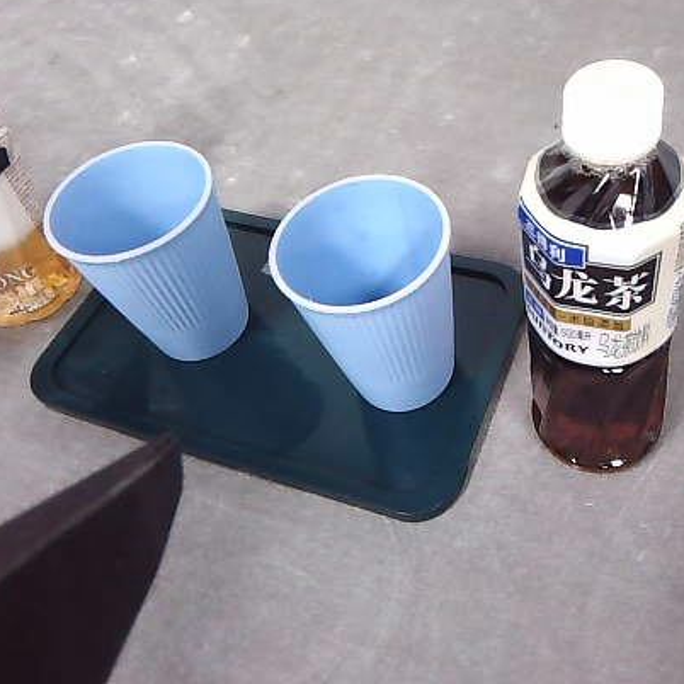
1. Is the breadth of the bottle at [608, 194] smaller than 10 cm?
yes
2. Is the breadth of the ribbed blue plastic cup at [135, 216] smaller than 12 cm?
yes
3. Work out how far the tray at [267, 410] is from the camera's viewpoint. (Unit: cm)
41.5 cm
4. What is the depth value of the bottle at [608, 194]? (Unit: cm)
24.5 cm
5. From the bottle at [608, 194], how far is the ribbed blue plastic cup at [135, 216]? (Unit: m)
0.280 m
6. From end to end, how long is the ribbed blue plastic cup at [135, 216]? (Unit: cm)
11.8 cm
